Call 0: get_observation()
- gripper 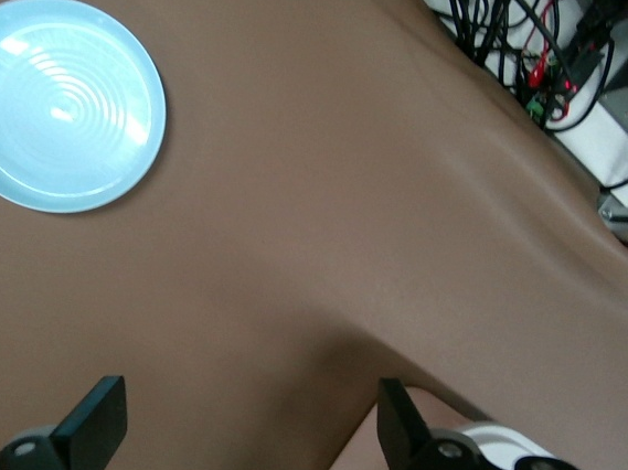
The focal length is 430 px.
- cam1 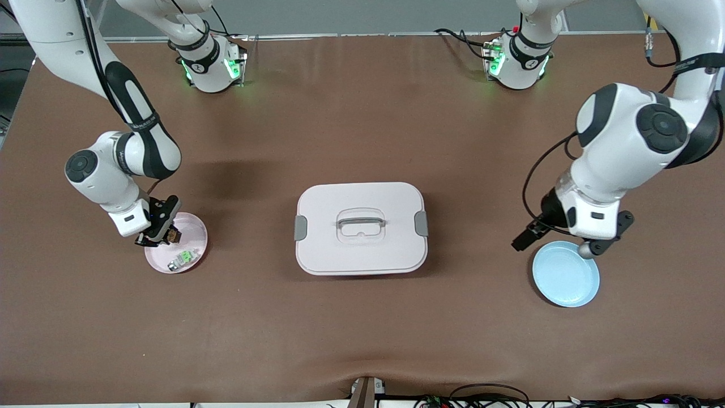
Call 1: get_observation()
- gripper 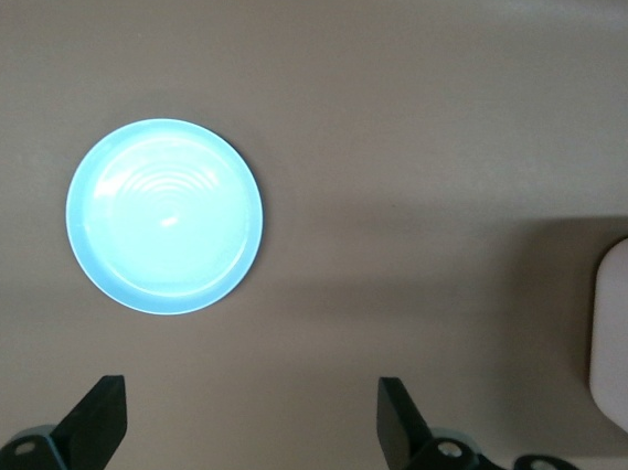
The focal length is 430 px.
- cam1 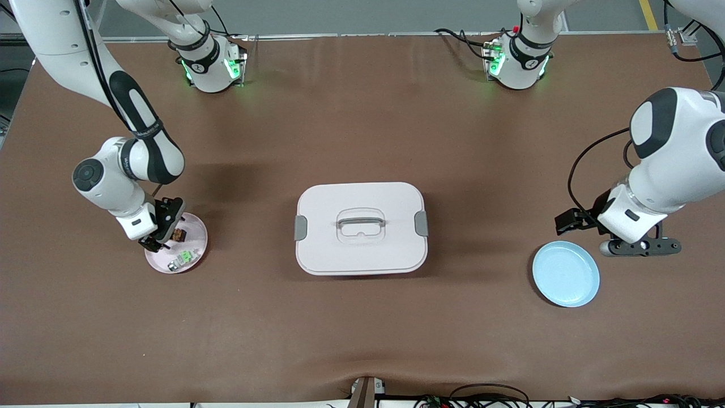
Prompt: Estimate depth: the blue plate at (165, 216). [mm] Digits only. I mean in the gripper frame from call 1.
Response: 417

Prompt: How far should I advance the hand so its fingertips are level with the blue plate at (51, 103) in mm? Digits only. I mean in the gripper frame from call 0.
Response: 235

